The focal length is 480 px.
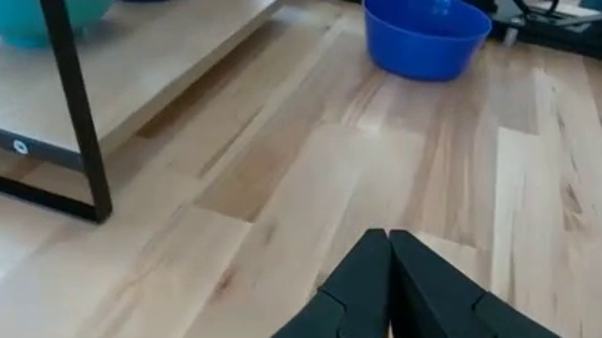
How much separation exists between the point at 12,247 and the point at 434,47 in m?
0.325

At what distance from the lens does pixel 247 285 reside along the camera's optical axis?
0.238 meters

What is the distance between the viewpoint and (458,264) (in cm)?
25.6

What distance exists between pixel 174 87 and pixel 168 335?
15.2cm

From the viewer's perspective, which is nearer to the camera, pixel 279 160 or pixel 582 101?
pixel 279 160

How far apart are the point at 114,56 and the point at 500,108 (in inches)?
11.86

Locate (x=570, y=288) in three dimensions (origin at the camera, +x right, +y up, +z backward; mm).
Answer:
(148, -66, -247)

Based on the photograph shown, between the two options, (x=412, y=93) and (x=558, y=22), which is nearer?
(x=412, y=93)

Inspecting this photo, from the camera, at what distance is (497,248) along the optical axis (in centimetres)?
26.7

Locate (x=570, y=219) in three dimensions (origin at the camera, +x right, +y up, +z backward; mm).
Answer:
(174, -32, -291)

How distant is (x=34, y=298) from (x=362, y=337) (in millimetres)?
212

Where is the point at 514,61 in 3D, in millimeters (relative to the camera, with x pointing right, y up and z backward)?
(222, 112, -477)

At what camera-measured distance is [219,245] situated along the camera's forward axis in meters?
0.257

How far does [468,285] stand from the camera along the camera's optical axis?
0.075 metres

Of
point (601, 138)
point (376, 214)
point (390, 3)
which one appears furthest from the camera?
point (390, 3)

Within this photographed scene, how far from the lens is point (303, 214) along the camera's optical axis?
280 mm

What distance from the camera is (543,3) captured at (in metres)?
0.540

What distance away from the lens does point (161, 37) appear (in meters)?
0.346

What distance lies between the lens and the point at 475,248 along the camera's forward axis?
0.874 feet

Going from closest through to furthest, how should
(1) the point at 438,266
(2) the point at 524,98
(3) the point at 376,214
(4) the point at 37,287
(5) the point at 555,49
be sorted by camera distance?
(1) the point at 438,266
(4) the point at 37,287
(3) the point at 376,214
(2) the point at 524,98
(5) the point at 555,49

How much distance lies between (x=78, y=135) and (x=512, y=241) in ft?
0.782

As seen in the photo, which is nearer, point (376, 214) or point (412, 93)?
point (376, 214)

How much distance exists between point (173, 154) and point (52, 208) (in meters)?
0.075
